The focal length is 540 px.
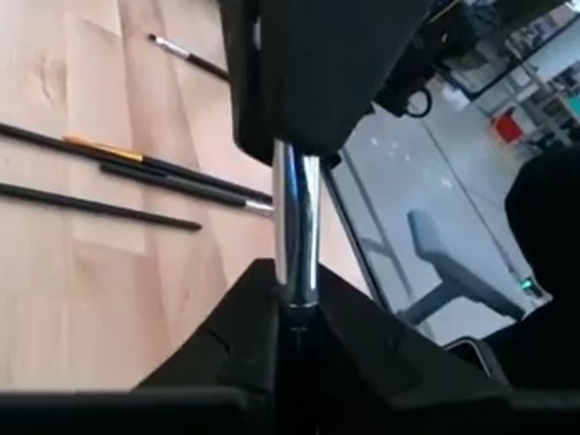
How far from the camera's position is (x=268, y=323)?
77 millimetres

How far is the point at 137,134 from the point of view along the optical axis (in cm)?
32.4

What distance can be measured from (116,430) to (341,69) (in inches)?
2.15

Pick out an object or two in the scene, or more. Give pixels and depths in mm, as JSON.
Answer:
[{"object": "brush", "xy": [290, 231], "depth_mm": 80}]

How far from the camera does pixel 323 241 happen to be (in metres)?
0.413

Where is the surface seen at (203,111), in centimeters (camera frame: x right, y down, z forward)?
(-6.6, -8.0, 39.9)

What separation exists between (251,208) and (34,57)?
0.537 ft

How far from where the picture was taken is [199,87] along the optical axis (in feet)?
1.373

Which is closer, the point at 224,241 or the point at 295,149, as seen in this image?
the point at 295,149

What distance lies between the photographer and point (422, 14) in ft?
0.249

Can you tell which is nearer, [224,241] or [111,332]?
[111,332]

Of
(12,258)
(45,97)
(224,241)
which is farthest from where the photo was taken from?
(224,241)

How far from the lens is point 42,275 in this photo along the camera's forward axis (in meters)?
0.219

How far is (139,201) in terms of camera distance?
0.951 feet

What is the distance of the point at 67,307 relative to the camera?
0.220 m

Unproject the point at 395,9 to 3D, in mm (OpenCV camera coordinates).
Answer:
(14, -28, 74)

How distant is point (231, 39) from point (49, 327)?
168 mm

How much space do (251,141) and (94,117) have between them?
0.826 ft
